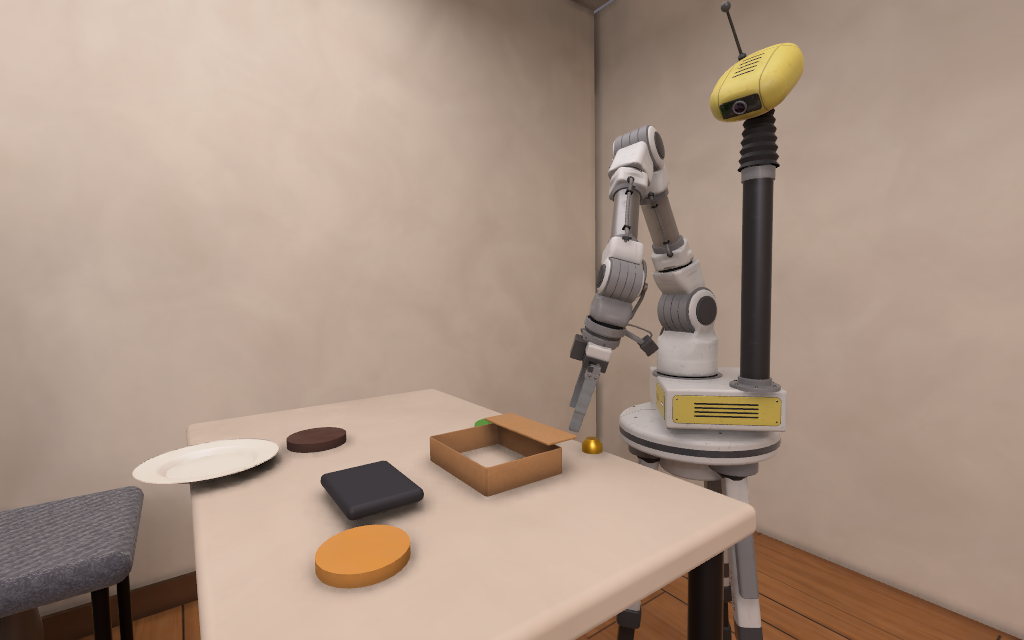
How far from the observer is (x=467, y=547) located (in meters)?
0.52

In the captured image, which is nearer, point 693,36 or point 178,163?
point 178,163

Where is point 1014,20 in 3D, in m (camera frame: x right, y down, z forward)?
(1.493, -0.890, 1.403)

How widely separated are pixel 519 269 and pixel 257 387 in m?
1.34

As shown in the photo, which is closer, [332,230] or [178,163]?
[178,163]

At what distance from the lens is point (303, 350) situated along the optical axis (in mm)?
1899

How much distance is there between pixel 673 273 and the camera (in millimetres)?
1000

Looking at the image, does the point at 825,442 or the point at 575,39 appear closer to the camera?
the point at 825,442

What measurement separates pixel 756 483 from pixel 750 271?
5.276 feet

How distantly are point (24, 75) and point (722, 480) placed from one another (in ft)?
7.29

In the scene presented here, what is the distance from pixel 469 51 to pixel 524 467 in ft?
7.22

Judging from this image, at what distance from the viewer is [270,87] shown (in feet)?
5.87

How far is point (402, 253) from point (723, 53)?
170.8 centimetres

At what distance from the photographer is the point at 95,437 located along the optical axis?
154.2cm

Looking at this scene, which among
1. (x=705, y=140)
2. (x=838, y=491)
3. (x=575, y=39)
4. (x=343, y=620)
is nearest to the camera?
(x=343, y=620)

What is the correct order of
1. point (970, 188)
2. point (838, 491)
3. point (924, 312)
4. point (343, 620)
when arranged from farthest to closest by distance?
point (838, 491) > point (924, 312) > point (970, 188) > point (343, 620)

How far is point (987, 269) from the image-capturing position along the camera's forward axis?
147.7 cm

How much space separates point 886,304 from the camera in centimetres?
169.2

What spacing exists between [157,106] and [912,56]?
8.398ft

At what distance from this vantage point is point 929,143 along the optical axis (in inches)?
61.97

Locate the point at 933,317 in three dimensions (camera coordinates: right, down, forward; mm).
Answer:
(1417, -8, 1588)

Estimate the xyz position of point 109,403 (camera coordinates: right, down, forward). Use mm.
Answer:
(-1328, 276, 1559)

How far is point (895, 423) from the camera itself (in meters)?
1.69
